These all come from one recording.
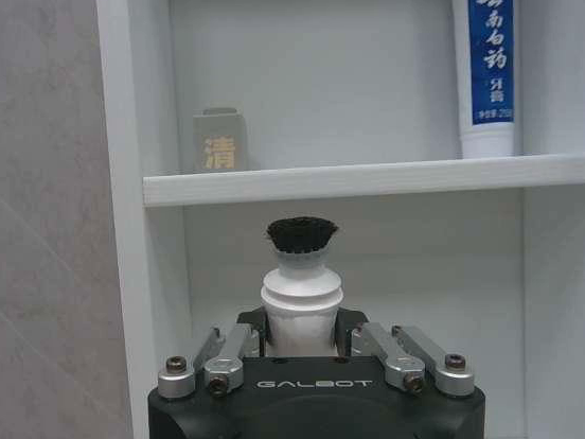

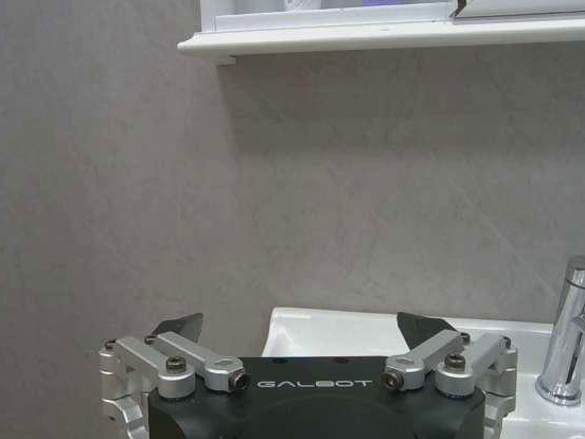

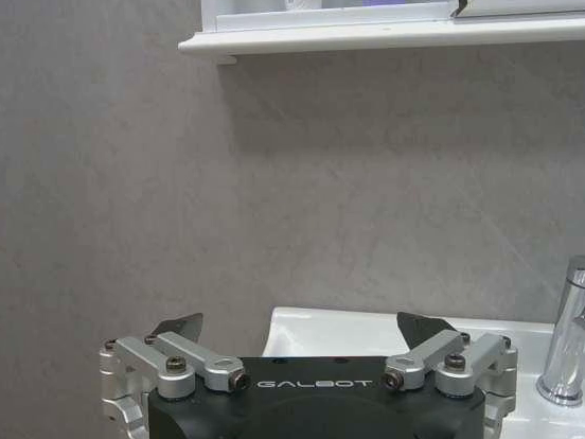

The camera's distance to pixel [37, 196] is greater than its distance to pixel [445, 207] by 9.8 cm.
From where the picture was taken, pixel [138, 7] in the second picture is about 57.2 cm away.
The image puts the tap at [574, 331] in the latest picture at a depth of 50.0 cm.
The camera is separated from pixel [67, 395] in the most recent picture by 77.4 cm.
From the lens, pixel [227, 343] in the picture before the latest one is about 68.8 cm away.
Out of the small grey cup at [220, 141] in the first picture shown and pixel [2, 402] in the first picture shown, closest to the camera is the small grey cup at [220, 141] in the first picture shown.
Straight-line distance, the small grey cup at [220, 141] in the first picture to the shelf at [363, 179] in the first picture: 9.6 cm.
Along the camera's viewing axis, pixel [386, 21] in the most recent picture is 43.4 cm out.
